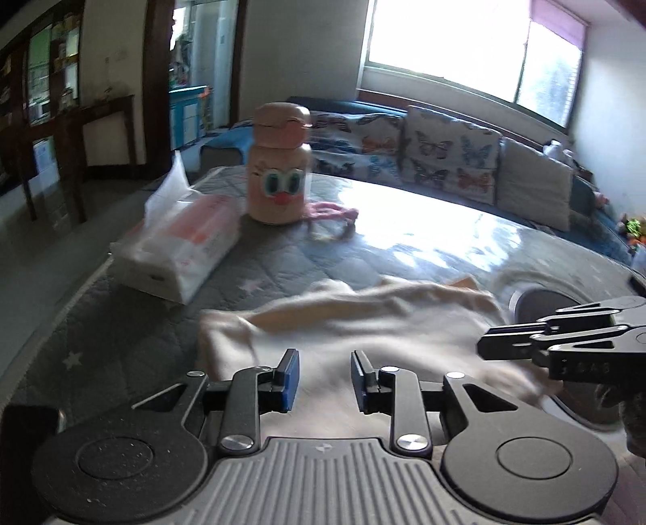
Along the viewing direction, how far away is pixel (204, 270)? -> 28.2cm
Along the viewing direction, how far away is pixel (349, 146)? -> 153.2cm
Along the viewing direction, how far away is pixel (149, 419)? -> 6.1cm
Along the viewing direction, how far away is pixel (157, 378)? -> 20.1cm
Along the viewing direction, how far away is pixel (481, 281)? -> 34.7cm
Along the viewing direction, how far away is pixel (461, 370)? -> 21.3cm
